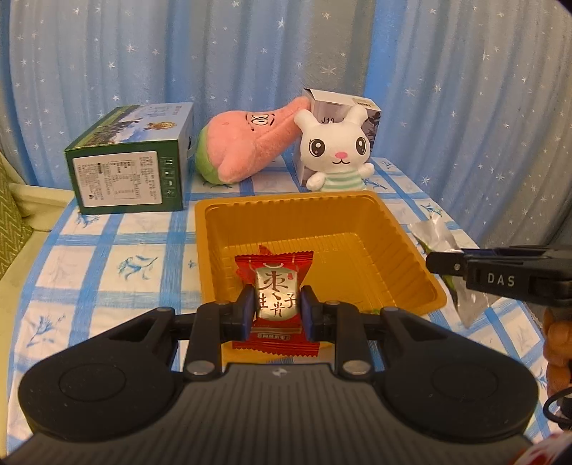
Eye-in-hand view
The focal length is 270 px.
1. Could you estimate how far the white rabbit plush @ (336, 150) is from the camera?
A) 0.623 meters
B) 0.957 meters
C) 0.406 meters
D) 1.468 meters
C
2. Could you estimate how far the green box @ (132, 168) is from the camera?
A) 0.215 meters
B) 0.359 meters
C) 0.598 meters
B
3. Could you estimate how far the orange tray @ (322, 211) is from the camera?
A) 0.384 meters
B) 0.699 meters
A
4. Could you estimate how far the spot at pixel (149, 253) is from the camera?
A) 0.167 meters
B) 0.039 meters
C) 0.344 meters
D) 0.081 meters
C
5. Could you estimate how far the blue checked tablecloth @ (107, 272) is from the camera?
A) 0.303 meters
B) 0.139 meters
A
